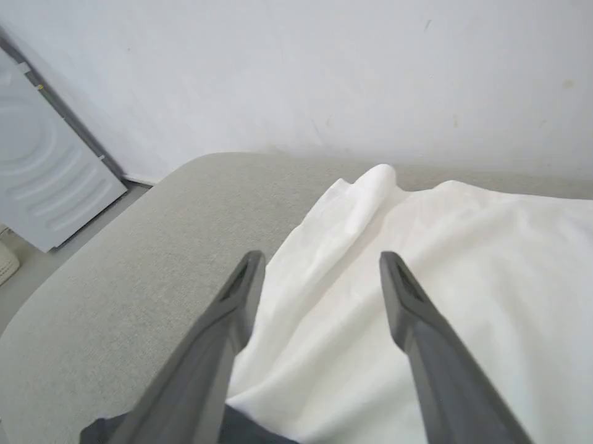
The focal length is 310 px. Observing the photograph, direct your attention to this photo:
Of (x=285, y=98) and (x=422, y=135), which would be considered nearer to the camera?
(x=422, y=135)

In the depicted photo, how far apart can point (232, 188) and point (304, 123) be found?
21.3cm

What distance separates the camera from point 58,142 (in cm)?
137.3

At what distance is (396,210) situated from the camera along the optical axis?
293 mm

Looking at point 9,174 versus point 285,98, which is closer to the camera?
point 285,98

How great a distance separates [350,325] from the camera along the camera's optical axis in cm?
21.8

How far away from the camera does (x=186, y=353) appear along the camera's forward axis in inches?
2.73

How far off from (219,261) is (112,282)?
165 millimetres

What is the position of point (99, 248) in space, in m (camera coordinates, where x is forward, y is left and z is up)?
(0.504, 0.311, -0.042)

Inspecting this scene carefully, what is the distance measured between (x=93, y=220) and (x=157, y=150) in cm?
65.6

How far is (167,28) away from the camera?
25.24 inches

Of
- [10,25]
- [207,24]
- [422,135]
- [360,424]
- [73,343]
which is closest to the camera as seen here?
[360,424]

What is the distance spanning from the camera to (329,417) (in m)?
0.179

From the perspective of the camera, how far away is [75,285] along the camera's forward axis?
17.84 inches

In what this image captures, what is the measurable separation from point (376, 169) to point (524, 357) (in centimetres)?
20.5

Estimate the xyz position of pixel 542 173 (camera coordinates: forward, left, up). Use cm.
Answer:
(37.0, -32.5, 6.4)

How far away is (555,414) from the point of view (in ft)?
0.460

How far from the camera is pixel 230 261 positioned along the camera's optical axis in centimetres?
33.8

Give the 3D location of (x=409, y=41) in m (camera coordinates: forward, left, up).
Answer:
(0.364, -0.140, 0.227)

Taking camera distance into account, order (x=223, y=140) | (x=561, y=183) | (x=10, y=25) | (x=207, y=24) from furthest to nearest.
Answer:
(x=10, y=25)
(x=223, y=140)
(x=207, y=24)
(x=561, y=183)

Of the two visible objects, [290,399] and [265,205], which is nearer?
[290,399]

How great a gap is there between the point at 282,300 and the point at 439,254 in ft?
0.434

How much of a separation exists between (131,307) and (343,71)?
425 mm
